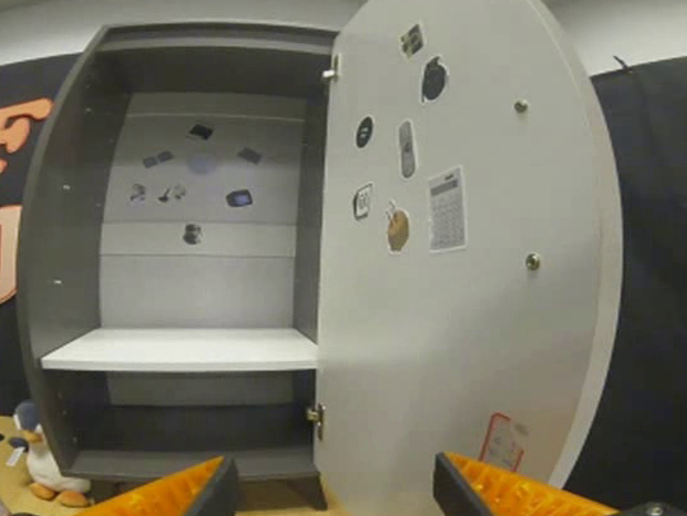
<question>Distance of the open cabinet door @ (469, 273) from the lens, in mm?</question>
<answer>The camera is 227mm from the open cabinet door @ (469, 273).</answer>
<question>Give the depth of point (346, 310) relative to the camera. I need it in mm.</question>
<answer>Close to 442mm.</answer>
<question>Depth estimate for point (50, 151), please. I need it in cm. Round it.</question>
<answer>I'd estimate 45cm.</answer>
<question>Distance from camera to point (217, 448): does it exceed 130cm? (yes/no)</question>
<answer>no</answer>
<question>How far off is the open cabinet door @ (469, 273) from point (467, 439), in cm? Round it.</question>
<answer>Best guess: 11cm.</answer>
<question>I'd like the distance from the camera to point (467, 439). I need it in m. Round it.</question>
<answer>Roughly 0.21m.</answer>
